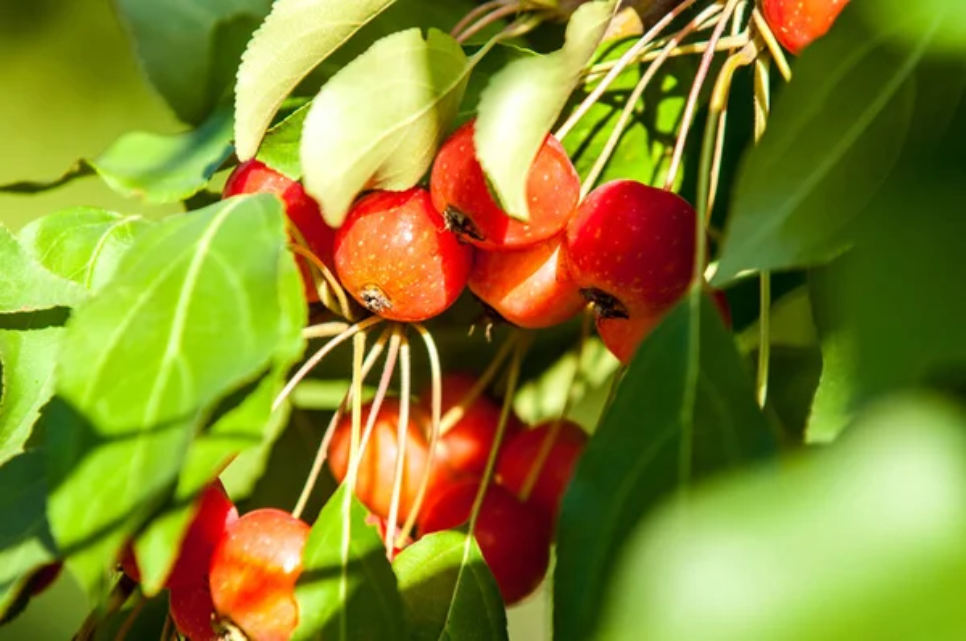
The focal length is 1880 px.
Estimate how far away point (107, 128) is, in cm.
38.8
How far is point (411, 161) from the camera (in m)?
0.285
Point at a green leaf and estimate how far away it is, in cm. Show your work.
Position in the image: (163, 366)
Edge pixels: (60, 543), (263, 195)
Size in pixels = √((263 - 60)² + (543 - 195)²) = 403 px
Physical size ≈ 5.4 cm
Depth = focal length × physical size / size in pixels = 1880 × 5.4 / 403 = 25.2 cm
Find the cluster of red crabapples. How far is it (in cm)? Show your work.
Position in the image: (501, 247)
Edge pixels: (224, 195), (691, 263)
Size in pixels = √((691 - 224)² + (263 - 195)²) = 472 px
Physical size ≈ 7.2 cm
Depth = focal length × physical size / size in pixels = 1880 × 7.2 / 472 = 28.7 cm
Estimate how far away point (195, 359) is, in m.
0.249
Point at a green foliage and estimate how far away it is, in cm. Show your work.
Position in the image: (382, 118)
Edge pixels: (316, 198), (451, 37)
Size in pixels = √((451 - 316)² + (198 - 37)²) = 210 px
Physical size ≈ 3.1 cm
Depth = focal length × physical size / size in pixels = 1880 × 3.1 / 210 = 27.8 cm
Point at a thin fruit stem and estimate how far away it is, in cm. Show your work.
Position in the image: (400, 443)
Edge pixels: (390, 559), (408, 339)
Size in pixels = √((408 - 390)² + (559 - 339)²) = 221 px
Physical size ≈ 3.7 cm
Depth = focal length × physical size / size in pixels = 1880 × 3.7 / 221 = 31.5 cm
